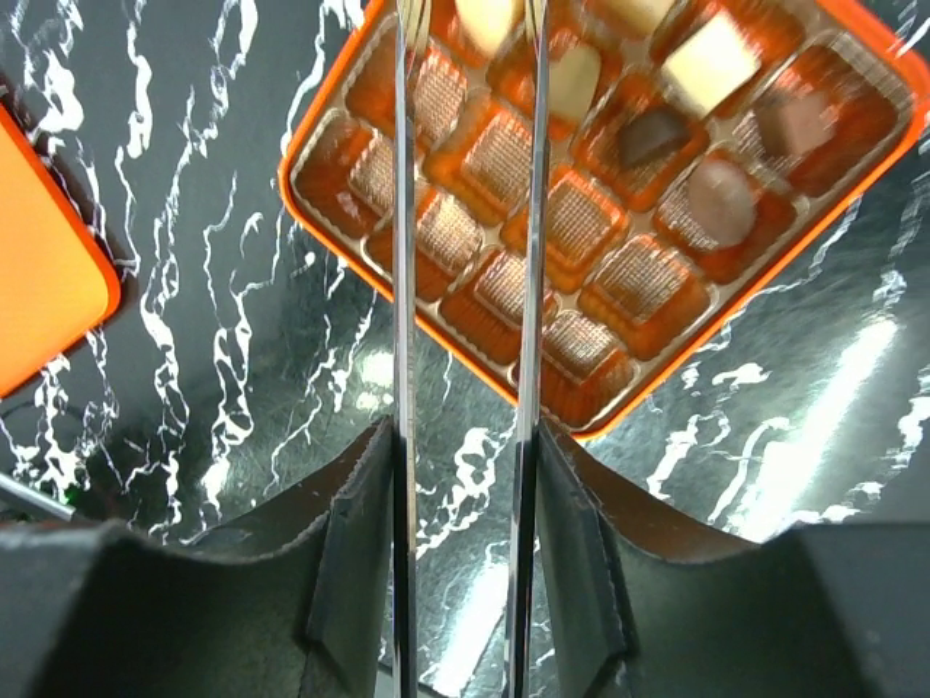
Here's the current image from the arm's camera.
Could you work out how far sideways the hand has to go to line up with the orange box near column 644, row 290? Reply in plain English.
For the orange box near column 644, row 290: 0.085m right.
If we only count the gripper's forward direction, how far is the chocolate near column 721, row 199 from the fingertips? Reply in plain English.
Something like 0.122m.
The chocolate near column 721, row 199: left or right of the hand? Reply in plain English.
My answer: right.
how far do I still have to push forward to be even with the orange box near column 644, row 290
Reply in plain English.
0.116m forward.
